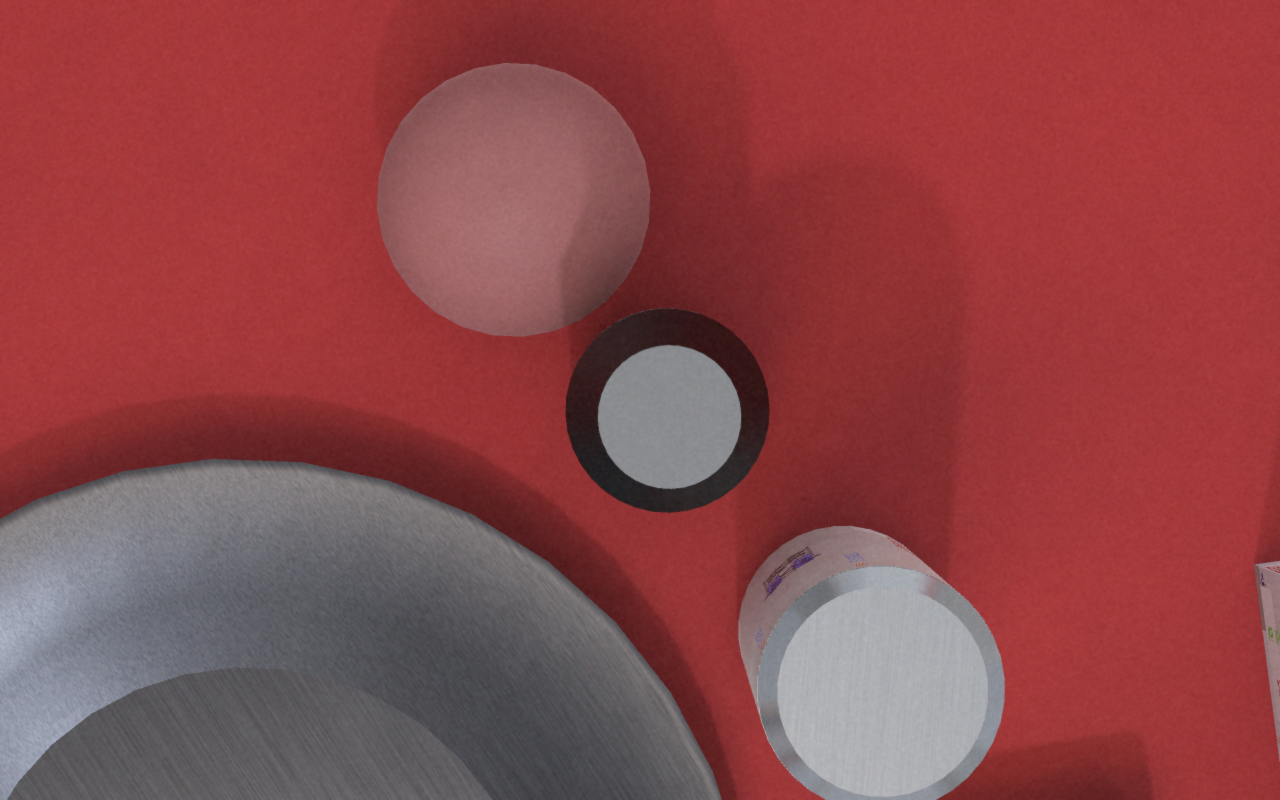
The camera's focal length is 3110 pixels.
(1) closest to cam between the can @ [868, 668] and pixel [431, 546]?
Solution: The can @ [868, 668].
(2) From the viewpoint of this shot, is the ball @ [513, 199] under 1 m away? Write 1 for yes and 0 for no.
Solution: 1
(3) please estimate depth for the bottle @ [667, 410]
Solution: About 0.650 m.
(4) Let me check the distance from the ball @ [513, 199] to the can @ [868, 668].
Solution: About 0.145 m.
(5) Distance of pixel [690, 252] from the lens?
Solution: About 0.792 m.
